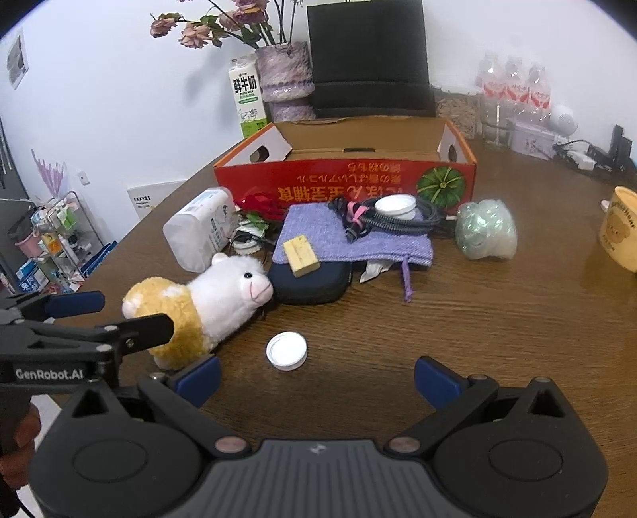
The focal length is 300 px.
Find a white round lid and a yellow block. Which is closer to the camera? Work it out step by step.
White round lid: at (287, 351), depth: about 21.7 cm
Yellow block: at (301, 255), depth: about 24.0 cm
Depths: 21.7 < 24.0
Answer: white round lid
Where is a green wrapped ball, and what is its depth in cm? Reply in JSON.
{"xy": [486, 235], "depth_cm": 23.7}
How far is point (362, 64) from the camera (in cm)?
49.5
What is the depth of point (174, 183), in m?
1.020
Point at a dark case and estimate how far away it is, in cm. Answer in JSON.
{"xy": [311, 283], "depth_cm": 24.0}
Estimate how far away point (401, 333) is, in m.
0.225
